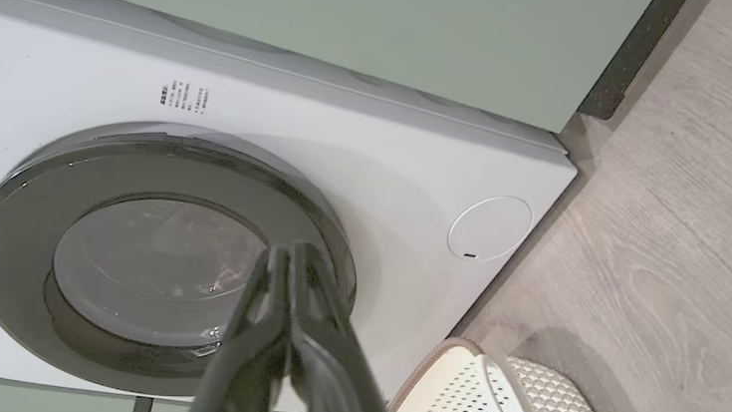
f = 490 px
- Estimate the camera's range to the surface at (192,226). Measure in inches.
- It's roughly 23.6 in from the lens.
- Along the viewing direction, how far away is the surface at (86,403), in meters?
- It's 0.775 m away.
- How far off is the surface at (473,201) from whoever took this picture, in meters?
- It's 0.657 m away.
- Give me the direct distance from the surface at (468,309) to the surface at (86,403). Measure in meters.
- Around 0.654 m.
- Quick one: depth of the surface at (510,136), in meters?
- It's roughly 0.622 m from the lens.
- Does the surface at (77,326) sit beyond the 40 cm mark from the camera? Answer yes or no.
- Yes
